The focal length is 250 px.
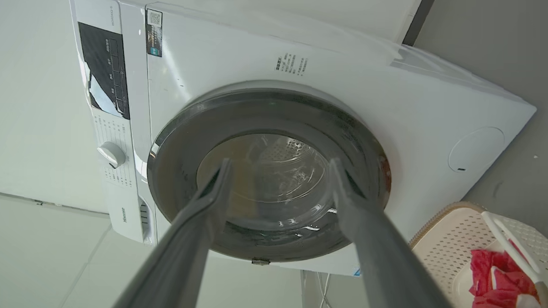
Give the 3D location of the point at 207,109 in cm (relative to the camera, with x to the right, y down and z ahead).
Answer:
(-10.4, -6.9, 38.3)

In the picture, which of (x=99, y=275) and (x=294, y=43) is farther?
(x=99, y=275)

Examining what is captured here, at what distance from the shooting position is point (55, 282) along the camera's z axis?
1.156 meters

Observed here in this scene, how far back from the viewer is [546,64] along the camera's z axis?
1.501ft

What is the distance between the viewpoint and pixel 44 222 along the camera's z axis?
138.4 cm

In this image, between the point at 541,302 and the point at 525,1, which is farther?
the point at 525,1

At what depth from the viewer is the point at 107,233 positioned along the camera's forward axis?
4.586ft

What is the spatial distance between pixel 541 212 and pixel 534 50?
13.30 inches

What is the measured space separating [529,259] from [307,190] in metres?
0.415

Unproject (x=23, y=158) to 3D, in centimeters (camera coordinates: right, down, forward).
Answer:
(-133.4, 2.6, 128.5)

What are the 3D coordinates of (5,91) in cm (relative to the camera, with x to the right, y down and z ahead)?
(-120.4, -28.1, 106.7)

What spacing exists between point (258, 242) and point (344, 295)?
70.9 cm

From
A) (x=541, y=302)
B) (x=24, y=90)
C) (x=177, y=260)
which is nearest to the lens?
(x=177, y=260)

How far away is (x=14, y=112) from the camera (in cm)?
112.5

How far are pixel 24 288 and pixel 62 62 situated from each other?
1059mm

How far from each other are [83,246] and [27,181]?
51.6 centimetres

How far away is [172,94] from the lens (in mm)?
435

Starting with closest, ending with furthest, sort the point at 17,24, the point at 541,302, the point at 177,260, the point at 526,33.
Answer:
1. the point at 177,260
2. the point at 541,302
3. the point at 526,33
4. the point at 17,24

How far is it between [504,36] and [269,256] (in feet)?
2.610

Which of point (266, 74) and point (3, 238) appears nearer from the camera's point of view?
point (266, 74)

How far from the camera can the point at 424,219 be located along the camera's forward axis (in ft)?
1.987

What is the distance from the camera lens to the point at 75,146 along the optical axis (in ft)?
4.013

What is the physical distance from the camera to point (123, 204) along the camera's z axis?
2.025 feet
